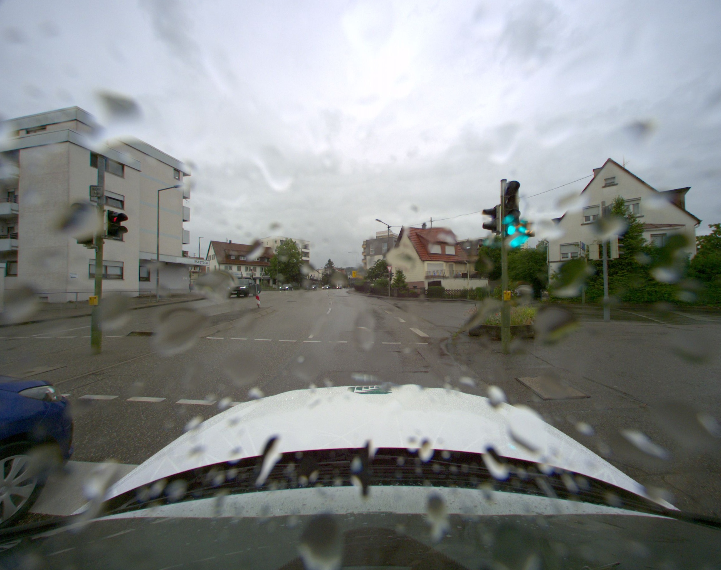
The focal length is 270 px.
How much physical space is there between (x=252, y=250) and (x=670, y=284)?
81917mm

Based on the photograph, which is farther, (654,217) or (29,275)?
(29,275)

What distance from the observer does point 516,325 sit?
666 centimetres

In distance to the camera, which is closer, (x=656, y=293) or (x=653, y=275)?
(x=656, y=293)

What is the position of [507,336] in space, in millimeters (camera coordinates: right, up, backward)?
(3499, -1278, -6638)

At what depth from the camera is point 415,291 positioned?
104 feet

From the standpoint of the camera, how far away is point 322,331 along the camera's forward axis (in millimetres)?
8745

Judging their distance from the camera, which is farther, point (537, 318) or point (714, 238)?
point (714, 238)

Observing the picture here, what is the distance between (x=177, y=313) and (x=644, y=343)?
1735 centimetres

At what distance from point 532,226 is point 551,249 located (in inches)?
884

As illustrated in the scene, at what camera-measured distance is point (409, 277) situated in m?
35.3

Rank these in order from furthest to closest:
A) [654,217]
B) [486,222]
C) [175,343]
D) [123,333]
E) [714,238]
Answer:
[714,238], [654,217], [123,333], [175,343], [486,222]

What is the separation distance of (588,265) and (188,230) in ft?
130

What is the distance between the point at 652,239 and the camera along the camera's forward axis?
1928cm

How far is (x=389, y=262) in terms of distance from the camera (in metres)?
38.8

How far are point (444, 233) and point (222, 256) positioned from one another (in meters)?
58.6

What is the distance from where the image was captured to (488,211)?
5707 millimetres

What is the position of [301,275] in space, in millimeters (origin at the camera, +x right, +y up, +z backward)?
(-18378, 2312, -76820)

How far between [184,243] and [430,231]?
31.4 metres

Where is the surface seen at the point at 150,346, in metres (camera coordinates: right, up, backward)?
(-5.10, -1.48, -6.39)

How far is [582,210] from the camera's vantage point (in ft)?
72.6

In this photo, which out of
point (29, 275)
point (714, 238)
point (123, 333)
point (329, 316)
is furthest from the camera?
point (714, 238)

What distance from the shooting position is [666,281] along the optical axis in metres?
16.9
